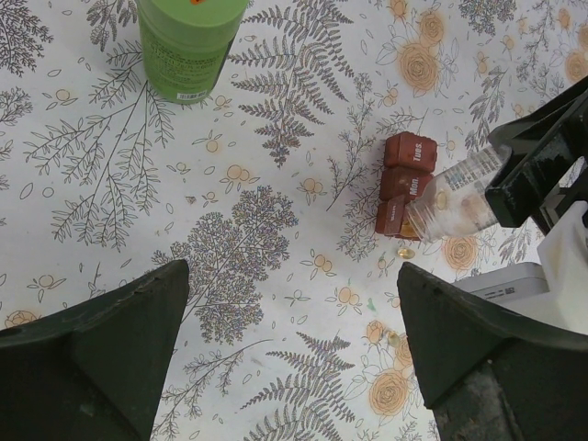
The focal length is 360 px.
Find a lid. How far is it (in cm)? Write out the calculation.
Location: (197, 23)
Edge pixels: (148, 24), (239, 24)
Size in pixels = 239 - 148 = 91 px
Actual size ~ 4.1 cm
Depth = focal length * actual size / size in pixels = 360 * 4.1 / 91 = 16.2 cm
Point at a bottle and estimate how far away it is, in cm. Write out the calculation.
Location: (452, 207)
Edge pixels: (450, 168), (484, 227)
Size in pixels = sqrt((484 - 450)**2 + (227 - 168)**2) = 68 px
Actual size ~ 4.7 cm
Depth = focal length * actual size / size in pixels = 360 * 4.7 / 68 = 24.9 cm
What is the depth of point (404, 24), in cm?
31.7
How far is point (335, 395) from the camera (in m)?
0.292
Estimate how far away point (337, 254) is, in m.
0.293
